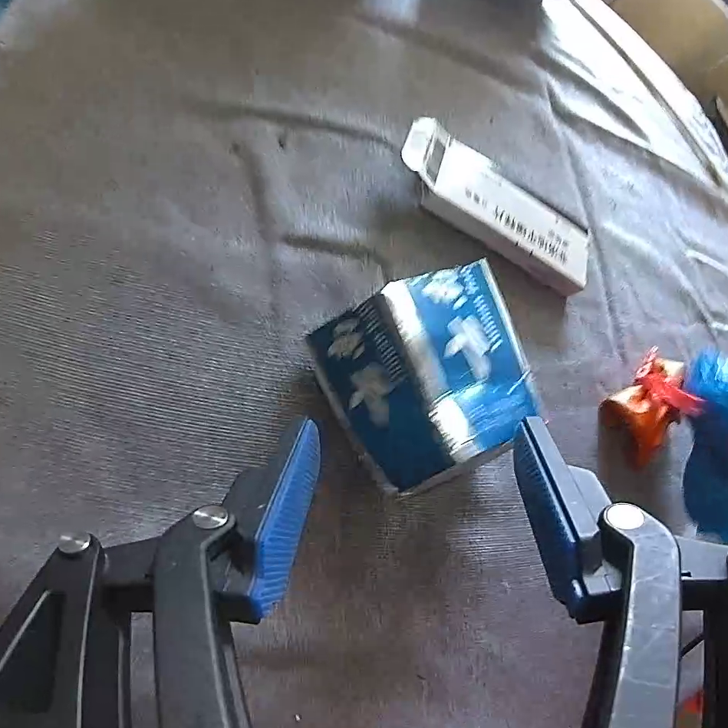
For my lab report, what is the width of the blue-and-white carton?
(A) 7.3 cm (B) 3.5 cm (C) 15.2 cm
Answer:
A
